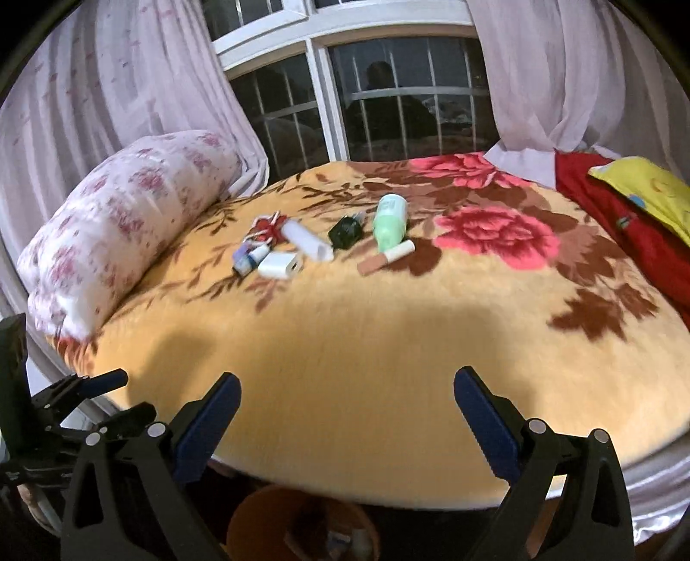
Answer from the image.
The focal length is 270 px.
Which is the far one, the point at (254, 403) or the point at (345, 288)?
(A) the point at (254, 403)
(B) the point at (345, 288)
(B) the point at (345, 288)
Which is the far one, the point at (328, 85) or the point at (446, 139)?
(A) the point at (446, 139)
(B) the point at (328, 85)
(A) the point at (446, 139)
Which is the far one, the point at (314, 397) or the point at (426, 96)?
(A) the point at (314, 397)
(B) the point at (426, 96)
(B) the point at (426, 96)
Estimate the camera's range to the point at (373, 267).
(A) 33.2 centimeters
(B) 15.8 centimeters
(A) 33.2 centimeters
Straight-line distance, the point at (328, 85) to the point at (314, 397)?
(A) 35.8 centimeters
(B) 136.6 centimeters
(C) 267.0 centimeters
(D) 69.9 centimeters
(D) 69.9 centimeters
